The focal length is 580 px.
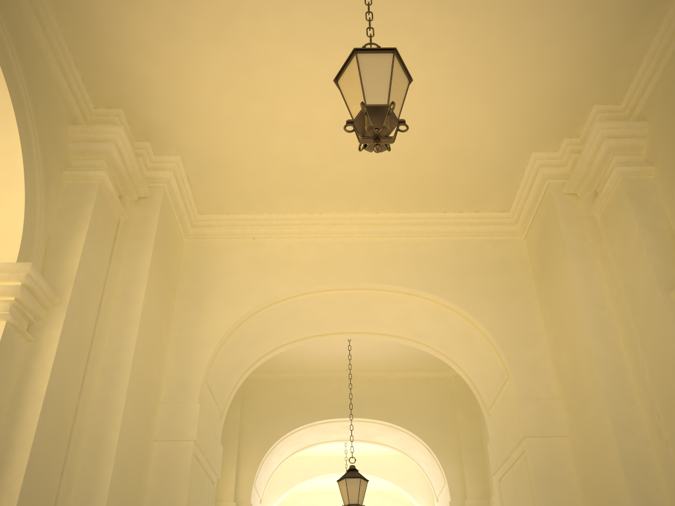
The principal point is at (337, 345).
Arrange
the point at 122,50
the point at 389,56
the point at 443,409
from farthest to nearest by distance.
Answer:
the point at 443,409, the point at 122,50, the point at 389,56

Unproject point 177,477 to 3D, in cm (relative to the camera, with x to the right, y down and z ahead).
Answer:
(-167, 139, 604)

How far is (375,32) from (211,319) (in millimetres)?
3594

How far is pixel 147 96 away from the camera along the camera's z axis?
5.96 metres

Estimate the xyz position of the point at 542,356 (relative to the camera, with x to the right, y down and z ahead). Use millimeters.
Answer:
(2396, 137, 6737)

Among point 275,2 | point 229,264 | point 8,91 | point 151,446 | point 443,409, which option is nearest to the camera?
point 8,91

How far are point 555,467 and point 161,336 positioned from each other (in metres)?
4.53

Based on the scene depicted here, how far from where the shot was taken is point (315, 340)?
27.6 feet

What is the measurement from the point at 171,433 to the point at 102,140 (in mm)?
3095

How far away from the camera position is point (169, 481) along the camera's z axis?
6024 millimetres

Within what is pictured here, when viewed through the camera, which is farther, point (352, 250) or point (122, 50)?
point (352, 250)

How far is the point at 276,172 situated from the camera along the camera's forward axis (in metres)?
6.90

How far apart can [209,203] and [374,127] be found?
168 inches

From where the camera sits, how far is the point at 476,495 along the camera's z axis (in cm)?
1035

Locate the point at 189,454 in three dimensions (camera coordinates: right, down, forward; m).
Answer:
(-1.58, 1.17, 6.16)

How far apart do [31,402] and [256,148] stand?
369 centimetres

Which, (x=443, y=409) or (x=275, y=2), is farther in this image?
(x=443, y=409)

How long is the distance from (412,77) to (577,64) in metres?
1.62

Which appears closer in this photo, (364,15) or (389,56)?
(389,56)

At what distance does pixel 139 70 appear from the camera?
5705 millimetres

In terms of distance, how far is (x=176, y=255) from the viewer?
283 inches

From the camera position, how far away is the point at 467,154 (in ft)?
21.9

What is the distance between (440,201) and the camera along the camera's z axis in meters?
7.36
